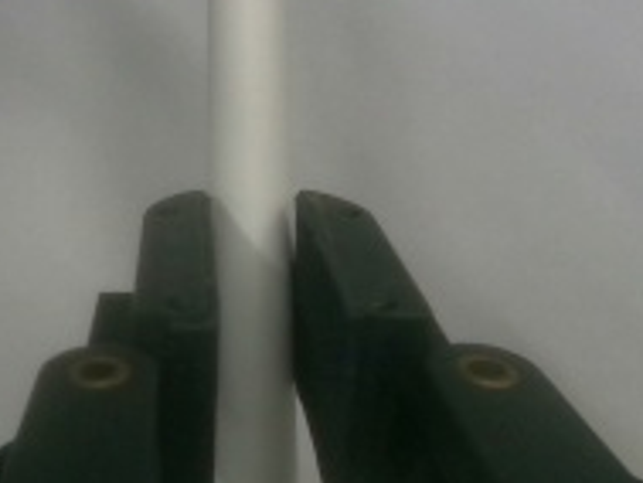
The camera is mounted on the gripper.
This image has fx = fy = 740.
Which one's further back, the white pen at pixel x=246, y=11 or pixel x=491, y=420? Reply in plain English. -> Between pixel x=491, y=420 and the white pen at pixel x=246, y=11, the one that lies farther from the camera is the white pen at pixel x=246, y=11.
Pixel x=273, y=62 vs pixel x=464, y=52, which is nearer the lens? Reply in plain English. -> Of pixel x=273, y=62 and pixel x=464, y=52, the lower depth value goes to pixel x=273, y=62.
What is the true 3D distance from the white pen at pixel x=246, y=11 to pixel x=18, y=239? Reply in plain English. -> The real-world distance between the white pen at pixel x=246, y=11 and pixel x=18, y=239 is approximately 8.5 centimetres.
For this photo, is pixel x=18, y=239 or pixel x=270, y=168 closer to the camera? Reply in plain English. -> Between pixel x=18, y=239 and pixel x=270, y=168, the one closer to the camera is pixel x=270, y=168.
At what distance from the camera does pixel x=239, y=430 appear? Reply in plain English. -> Along the camera's viewing axis, pixel x=239, y=430 is 8.2 centimetres out.
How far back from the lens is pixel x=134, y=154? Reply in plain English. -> The distance between the lens and pixel x=134, y=154 is 16.2 centimetres.
